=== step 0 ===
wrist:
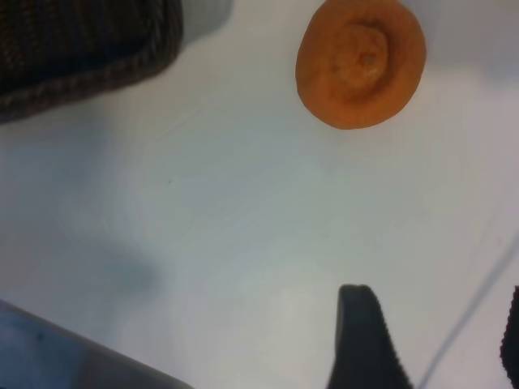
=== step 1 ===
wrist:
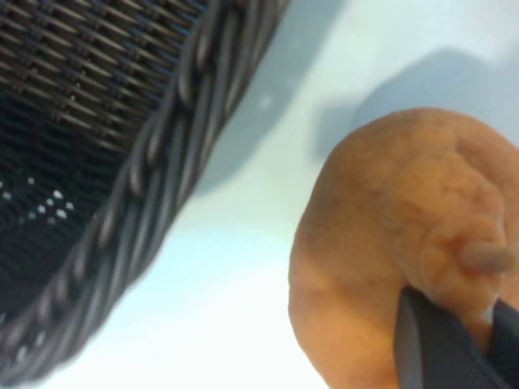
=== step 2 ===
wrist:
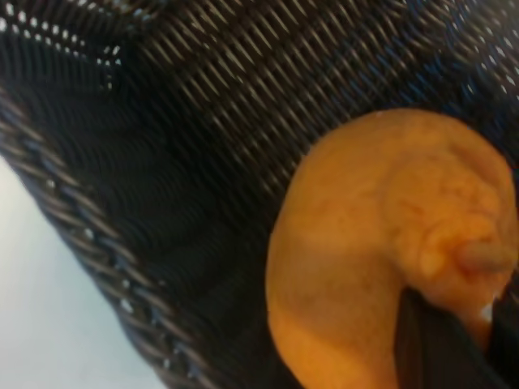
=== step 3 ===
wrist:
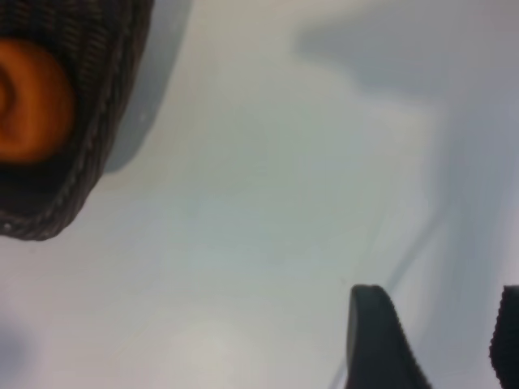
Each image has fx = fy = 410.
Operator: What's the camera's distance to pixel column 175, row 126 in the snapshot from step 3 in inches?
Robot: 11.6
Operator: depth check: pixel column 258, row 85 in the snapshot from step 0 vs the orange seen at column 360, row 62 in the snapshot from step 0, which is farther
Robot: pixel column 258, row 85 in the snapshot from step 0
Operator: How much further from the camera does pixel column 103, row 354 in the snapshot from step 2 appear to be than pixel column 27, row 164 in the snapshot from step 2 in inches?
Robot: 3.1
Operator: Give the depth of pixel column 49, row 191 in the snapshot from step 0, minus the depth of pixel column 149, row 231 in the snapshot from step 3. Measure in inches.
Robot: 3.4
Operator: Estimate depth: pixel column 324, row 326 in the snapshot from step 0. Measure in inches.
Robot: 13.7
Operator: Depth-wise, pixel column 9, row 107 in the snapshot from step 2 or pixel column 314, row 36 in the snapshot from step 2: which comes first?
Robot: pixel column 9, row 107 in the snapshot from step 2
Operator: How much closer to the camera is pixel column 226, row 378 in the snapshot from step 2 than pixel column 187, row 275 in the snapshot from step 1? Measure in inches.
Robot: 1.9
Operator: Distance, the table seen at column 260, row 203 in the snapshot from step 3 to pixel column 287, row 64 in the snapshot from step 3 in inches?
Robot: 3.9
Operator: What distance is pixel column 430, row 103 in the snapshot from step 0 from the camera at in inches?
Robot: 12.6
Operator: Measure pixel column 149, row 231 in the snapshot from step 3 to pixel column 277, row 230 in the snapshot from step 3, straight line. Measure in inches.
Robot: 3.6
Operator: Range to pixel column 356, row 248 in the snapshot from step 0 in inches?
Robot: 13.3
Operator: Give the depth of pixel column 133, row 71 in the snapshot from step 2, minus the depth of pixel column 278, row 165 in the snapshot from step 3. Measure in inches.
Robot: -2.6
